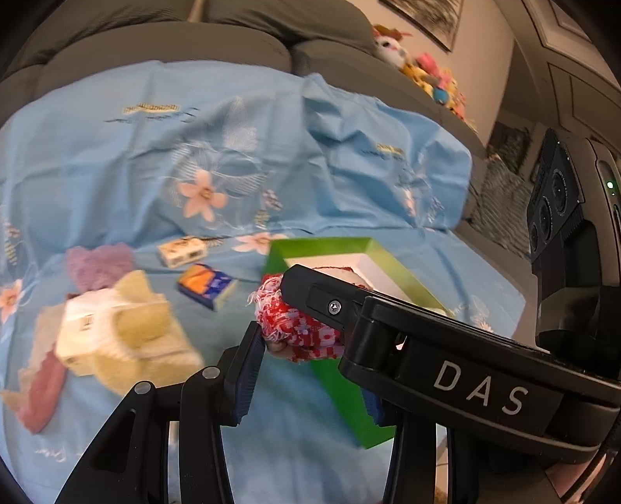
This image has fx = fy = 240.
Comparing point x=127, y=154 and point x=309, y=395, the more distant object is point x=127, y=154.
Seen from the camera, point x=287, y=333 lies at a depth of 4.2 inches.
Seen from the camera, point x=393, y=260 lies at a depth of 15.2 inches.
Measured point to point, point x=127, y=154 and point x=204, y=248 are 8.4 inches apart.
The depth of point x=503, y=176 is 38.5 inches.
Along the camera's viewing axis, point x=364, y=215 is 23.6 inches out.
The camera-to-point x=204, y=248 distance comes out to 14.9 inches.
